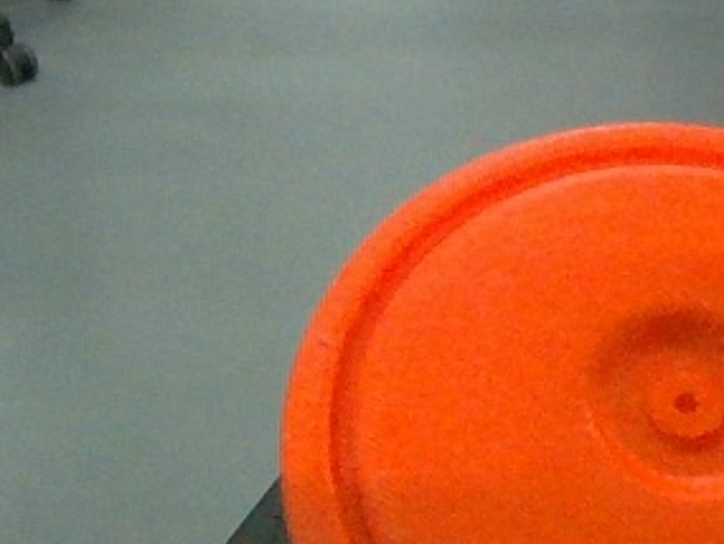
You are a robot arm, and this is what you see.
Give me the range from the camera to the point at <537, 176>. It's about 0.068 metres away.
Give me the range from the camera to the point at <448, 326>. It's about 0.066 metres away.
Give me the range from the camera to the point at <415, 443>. It's about 0.065 metres away.
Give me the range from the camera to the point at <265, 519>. It's about 0.077 metres away.
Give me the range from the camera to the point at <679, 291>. It's about 0.063 metres away.
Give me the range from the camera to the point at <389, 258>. It's about 0.069 metres away.
